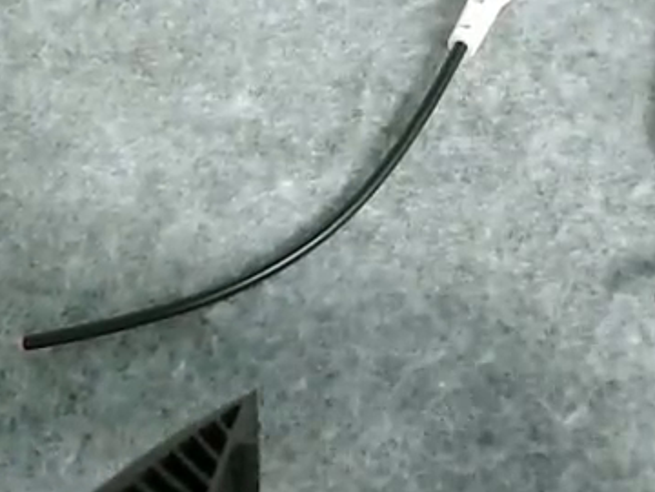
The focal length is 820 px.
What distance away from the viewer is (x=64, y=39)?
0.209 meters

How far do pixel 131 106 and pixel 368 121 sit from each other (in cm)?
5.8

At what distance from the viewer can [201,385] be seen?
0.587 feet

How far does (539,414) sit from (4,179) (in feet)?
0.442

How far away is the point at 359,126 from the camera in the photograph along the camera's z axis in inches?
7.90

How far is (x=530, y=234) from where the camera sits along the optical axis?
0.627 feet

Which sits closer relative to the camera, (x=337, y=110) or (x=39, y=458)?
(x=39, y=458)

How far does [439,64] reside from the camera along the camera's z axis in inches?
8.14

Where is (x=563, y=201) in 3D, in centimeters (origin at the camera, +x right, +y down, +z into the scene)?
(5.5, -1.0, 19.4)

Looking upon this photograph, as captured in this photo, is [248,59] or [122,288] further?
[248,59]

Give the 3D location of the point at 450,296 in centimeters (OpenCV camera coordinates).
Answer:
(2.8, 1.1, 18.6)

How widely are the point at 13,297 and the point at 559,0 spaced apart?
15.1cm

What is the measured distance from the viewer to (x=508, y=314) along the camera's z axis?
18.4 cm

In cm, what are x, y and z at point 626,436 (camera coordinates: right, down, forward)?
(6.4, 4.1, 17.5)

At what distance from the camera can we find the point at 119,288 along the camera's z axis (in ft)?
0.613

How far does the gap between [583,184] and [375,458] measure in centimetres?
8.0

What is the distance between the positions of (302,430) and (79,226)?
0.071m

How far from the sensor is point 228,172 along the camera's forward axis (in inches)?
7.73

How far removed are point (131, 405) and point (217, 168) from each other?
59 millimetres

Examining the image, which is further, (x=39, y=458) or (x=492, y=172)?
(x=492, y=172)

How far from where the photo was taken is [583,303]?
0.185 m
